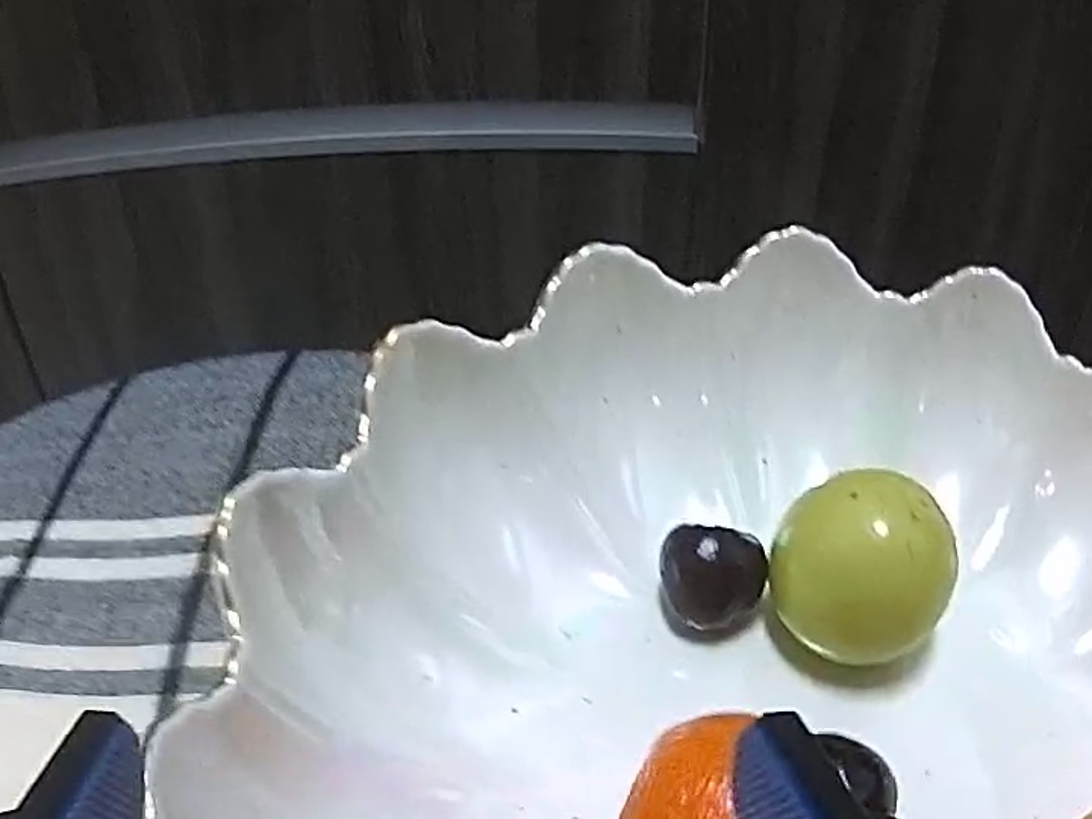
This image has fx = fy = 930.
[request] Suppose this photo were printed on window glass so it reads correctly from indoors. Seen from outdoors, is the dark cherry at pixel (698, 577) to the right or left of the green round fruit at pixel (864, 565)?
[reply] right
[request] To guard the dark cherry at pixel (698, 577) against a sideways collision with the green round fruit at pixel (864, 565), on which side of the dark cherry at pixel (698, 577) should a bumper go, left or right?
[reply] right
